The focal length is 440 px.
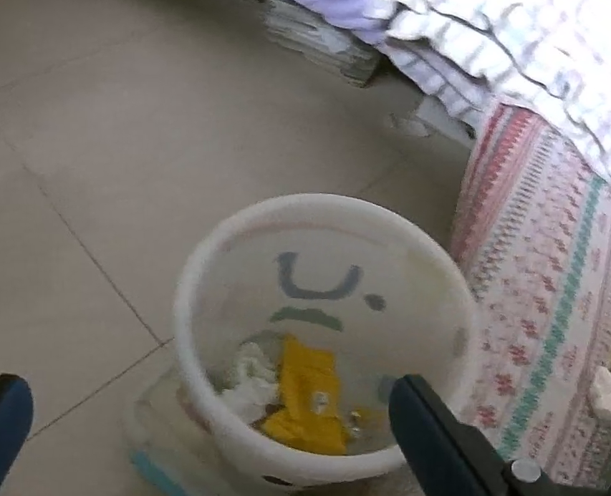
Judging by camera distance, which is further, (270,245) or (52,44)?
(52,44)

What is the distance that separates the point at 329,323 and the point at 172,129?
1.550 feet

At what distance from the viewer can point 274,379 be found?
1.209ft

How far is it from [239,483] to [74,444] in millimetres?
209

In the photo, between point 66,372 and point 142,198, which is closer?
point 66,372

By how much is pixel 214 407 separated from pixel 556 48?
520 millimetres

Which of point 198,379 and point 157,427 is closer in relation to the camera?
point 198,379

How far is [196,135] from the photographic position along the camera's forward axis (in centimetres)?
70.8

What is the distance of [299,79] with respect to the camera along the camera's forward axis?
2.909ft

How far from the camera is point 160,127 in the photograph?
27.41 inches

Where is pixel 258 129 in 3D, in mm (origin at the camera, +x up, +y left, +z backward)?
(209, 79, -761)

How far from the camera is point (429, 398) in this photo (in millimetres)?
100

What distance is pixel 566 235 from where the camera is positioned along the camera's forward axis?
367 mm

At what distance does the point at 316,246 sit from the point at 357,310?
0.078 meters

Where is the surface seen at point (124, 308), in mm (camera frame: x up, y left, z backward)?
(-76, 222, -512)

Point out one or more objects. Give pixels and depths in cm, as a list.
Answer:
- yellow snack wrapper (304, 381): 37.3 cm
- patterned bedspread (544, 295): 31.2 cm
- tiled floor (56, 152): 60.5 cm
- white wastebasket (372, 463): 19.7 cm

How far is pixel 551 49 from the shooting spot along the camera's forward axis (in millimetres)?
423

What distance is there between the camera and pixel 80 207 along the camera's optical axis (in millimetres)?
566
